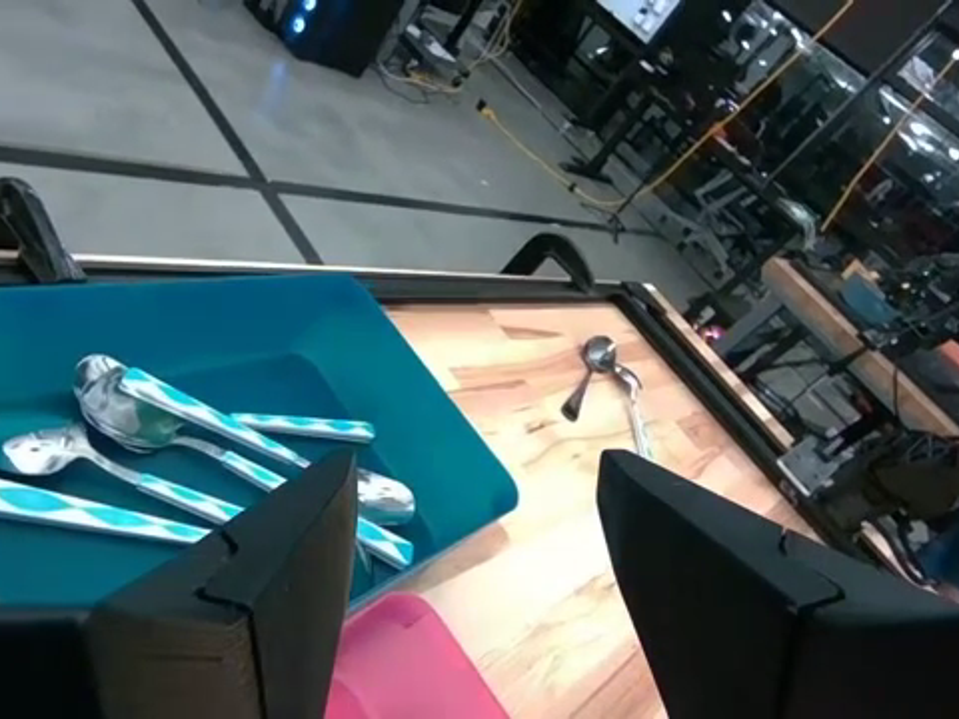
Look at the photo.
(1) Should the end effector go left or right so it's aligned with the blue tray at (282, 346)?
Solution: left
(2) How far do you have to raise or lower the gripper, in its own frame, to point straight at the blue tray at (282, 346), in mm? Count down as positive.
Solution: 77
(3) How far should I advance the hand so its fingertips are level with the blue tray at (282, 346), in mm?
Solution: 305
